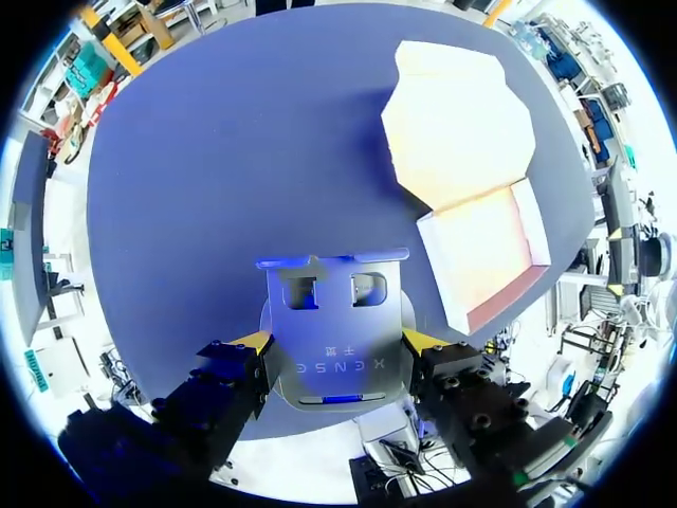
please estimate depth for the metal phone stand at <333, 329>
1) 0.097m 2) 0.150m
1)
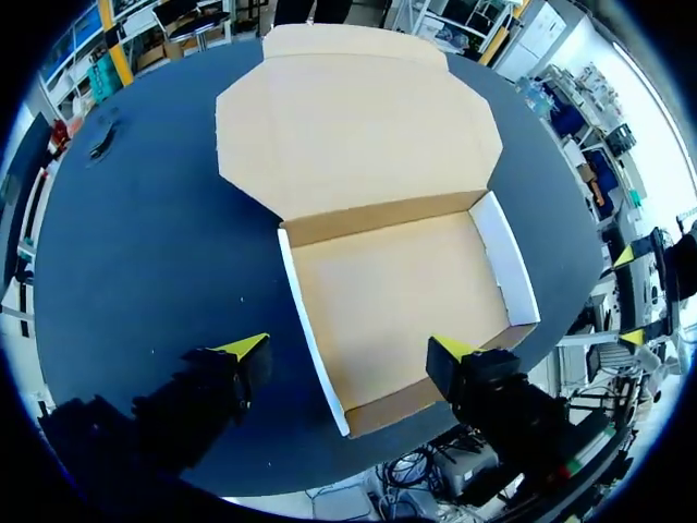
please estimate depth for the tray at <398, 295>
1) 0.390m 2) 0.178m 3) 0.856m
2)
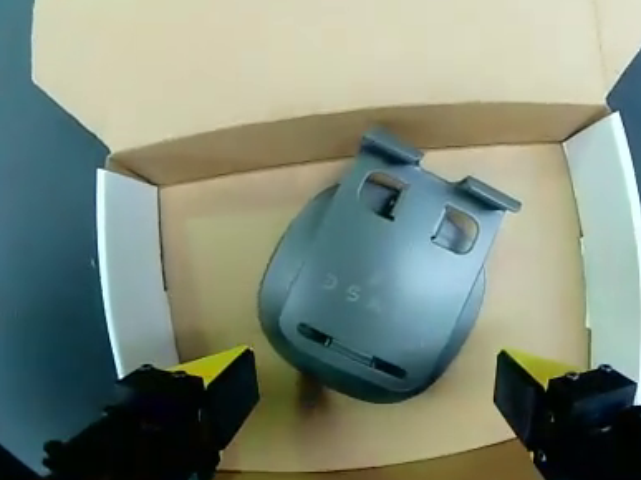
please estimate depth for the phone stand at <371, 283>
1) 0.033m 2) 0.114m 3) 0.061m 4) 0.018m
2)
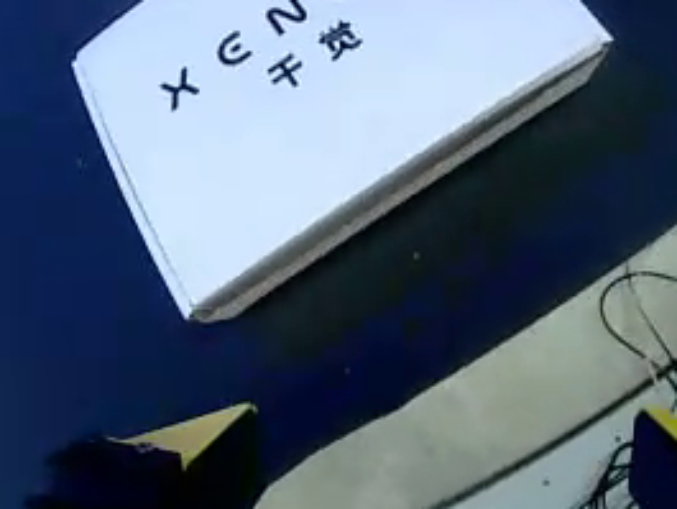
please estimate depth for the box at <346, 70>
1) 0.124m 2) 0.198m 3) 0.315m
2)
